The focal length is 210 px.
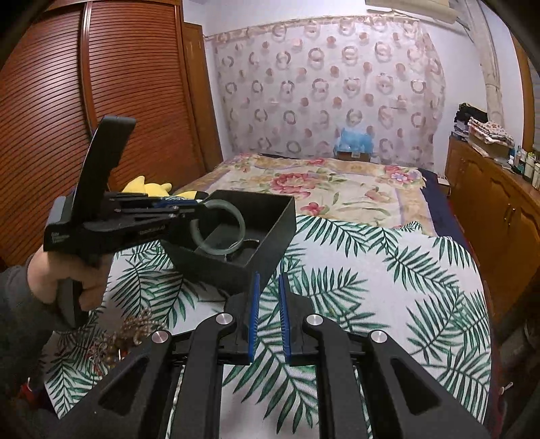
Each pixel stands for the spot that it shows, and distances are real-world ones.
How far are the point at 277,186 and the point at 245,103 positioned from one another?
1396 mm

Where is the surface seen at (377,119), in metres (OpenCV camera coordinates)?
(0.991, -0.994, 1.531)

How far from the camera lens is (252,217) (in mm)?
301

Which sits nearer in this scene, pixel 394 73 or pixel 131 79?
pixel 131 79

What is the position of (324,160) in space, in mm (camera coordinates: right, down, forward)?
(366, -444, 1298)

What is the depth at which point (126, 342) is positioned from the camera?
0.159 metres

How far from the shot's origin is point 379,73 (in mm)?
1261

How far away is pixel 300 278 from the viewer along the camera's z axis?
227 mm

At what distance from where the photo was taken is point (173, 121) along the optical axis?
107.1 centimetres

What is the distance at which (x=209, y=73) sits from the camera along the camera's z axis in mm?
1788

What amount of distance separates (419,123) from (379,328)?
199.5 centimetres

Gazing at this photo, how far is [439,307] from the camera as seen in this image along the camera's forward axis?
153mm

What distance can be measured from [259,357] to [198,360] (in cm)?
12.6

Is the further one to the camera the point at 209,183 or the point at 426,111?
the point at 426,111

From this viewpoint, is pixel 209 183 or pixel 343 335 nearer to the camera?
pixel 343 335

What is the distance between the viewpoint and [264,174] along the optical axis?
128.6 centimetres

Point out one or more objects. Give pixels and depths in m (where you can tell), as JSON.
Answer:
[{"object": "pale green bangle", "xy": [217, 227]}, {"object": "palm-print cloth", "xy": [371, 270], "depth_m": 0.217}]

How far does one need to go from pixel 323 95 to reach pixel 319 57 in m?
0.394
